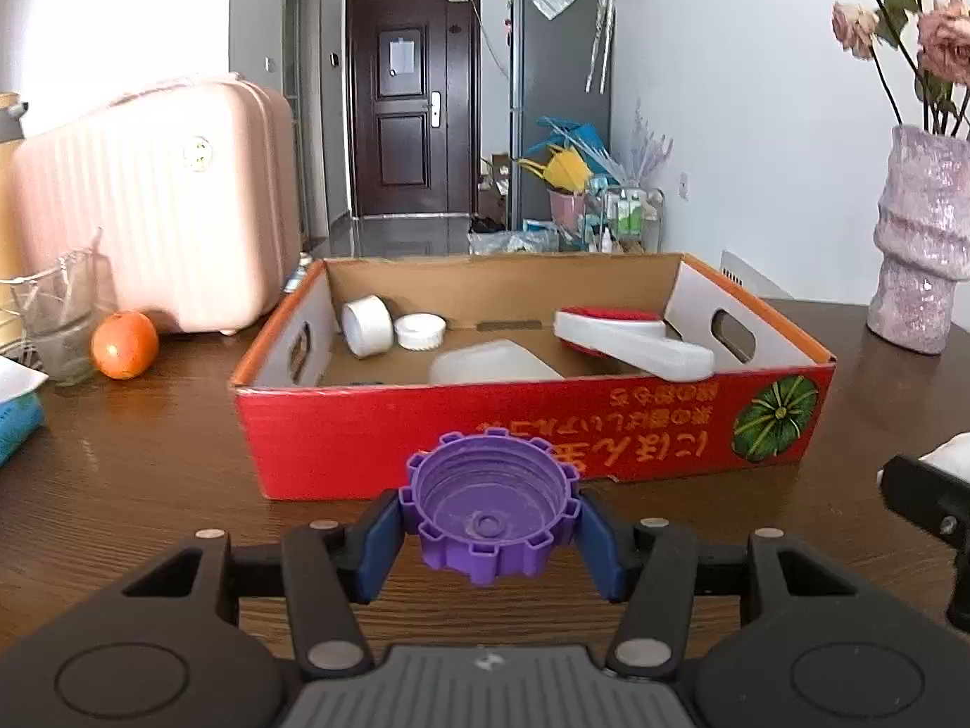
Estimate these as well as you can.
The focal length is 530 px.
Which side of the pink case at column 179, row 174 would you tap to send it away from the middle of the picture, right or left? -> right
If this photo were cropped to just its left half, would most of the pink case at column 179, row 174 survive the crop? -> yes
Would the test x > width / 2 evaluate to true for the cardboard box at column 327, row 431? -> no
